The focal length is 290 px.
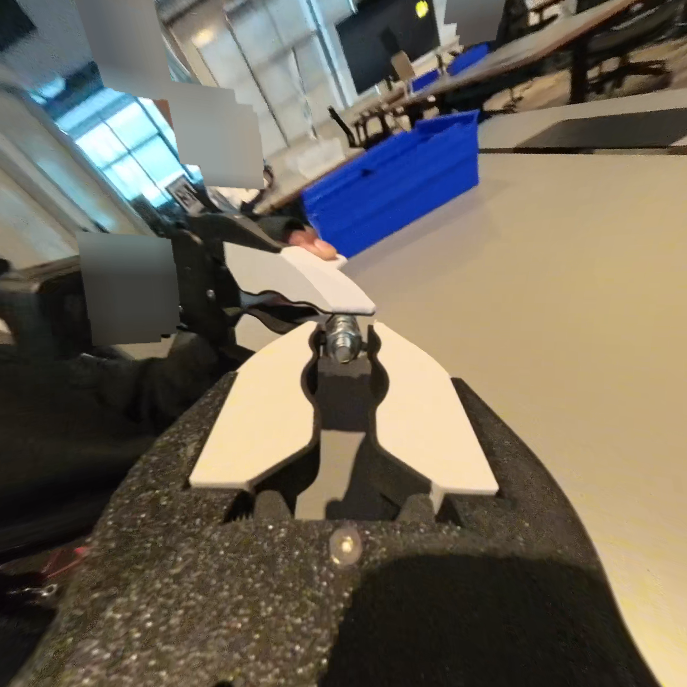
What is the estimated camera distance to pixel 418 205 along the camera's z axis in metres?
0.488

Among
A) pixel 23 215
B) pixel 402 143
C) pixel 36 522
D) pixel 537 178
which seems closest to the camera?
pixel 36 522

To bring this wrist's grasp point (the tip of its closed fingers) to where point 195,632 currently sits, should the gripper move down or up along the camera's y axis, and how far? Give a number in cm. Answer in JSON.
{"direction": "down", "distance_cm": 5.0}

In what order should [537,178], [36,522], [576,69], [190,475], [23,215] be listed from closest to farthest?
[190,475], [36,522], [537,178], [576,69], [23,215]

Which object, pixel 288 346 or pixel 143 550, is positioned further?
pixel 288 346

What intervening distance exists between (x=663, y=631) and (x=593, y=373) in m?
0.130

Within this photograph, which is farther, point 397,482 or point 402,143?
point 402,143

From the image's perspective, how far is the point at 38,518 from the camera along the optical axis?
22.1 centimetres

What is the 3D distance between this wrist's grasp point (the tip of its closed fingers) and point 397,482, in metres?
0.087

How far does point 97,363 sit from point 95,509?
0.194 metres

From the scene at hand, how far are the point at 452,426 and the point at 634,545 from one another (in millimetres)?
140

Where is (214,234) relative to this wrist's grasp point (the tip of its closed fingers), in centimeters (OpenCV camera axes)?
(-7.3, -5.2, 2.2)

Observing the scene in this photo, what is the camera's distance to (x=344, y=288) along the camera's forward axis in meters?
0.146

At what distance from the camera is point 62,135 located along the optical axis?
3088 mm

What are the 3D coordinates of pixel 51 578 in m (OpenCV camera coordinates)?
(-0.204, 0.164, 0.201)

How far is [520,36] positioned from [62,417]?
5.478 meters

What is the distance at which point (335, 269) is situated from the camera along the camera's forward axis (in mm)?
151

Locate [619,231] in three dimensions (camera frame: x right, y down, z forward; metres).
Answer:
(0.263, -0.107, 0.275)

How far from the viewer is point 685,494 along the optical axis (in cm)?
13.7

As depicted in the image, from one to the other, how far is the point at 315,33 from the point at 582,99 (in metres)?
5.297

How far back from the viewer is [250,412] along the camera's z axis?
0.078 metres

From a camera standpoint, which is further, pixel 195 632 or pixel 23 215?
pixel 23 215

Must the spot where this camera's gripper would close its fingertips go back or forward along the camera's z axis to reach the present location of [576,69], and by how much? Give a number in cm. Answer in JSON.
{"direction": "forward", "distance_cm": 167.7}

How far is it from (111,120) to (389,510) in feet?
19.513

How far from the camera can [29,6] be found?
8.910 feet

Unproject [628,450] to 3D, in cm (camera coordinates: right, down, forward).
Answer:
(15.6, 5.9, 15.8)

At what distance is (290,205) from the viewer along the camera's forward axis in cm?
181.9
